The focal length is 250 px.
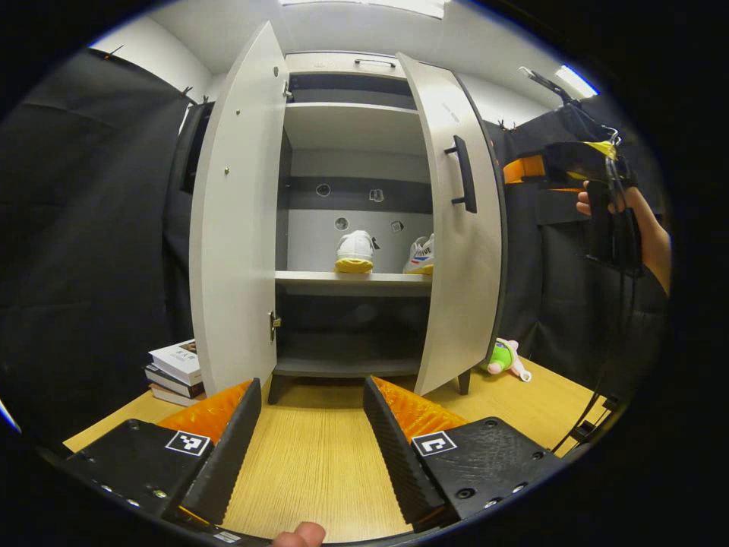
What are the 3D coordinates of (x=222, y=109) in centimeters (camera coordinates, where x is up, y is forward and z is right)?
(20.6, 16.9, -14.0)

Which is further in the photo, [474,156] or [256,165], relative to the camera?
[474,156]

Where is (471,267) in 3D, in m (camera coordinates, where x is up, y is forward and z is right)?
(0.011, 0.391, 0.185)

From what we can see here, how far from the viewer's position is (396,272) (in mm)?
761

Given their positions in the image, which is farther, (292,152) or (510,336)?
(510,336)

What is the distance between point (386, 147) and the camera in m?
0.672

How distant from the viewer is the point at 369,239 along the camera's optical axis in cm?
43.5

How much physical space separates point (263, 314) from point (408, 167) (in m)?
0.669

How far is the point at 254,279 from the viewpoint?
32.6 centimetres

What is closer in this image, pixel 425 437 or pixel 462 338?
pixel 425 437

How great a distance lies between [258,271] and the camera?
1.132ft

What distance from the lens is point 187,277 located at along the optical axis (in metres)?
0.720

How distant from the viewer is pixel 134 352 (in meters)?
0.490

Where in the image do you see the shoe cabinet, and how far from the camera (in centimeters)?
(355,125), 53.5 centimeters

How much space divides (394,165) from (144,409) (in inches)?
40.23

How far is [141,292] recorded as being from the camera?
1.802 ft

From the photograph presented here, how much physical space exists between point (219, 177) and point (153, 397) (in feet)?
1.875

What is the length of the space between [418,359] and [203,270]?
0.467m
